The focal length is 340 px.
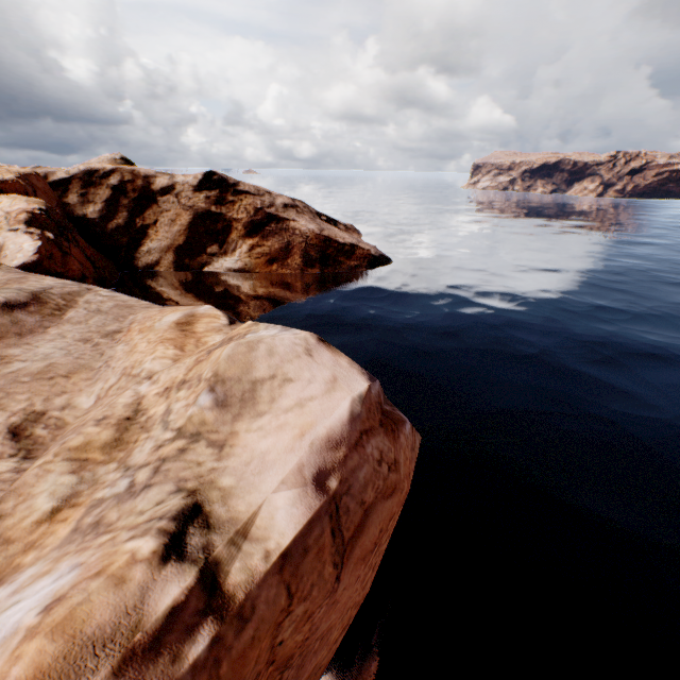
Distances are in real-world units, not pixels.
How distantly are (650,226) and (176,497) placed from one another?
3704 inches

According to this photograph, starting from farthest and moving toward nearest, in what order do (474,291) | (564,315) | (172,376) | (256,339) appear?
(474,291), (564,315), (172,376), (256,339)

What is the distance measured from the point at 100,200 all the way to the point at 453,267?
1530 inches

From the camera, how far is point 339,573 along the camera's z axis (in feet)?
15.1

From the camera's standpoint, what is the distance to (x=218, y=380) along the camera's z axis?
18.1 feet

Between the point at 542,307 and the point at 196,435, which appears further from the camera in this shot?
the point at 542,307

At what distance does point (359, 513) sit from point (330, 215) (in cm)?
7610

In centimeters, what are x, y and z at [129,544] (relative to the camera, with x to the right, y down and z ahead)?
(-208, 202, 335)

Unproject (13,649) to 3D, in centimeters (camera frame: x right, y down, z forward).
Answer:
(-246, 234, 256)

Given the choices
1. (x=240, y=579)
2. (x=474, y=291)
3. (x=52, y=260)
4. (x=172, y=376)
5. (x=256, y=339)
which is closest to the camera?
(x=240, y=579)

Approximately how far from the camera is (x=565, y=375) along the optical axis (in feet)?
65.0

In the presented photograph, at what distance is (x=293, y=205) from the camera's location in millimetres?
40594

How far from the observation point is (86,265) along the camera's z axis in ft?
89.4

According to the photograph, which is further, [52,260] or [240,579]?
[52,260]

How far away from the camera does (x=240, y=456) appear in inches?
184

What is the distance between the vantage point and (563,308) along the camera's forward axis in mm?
28844

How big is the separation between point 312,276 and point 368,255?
7078mm

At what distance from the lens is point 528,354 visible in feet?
71.9

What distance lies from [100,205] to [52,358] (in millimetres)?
36365

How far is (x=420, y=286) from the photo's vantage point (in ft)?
110

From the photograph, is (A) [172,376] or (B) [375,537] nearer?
(B) [375,537]

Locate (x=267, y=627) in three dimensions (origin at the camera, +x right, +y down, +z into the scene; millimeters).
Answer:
(-718, 2835, 3354)

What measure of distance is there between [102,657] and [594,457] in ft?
57.0
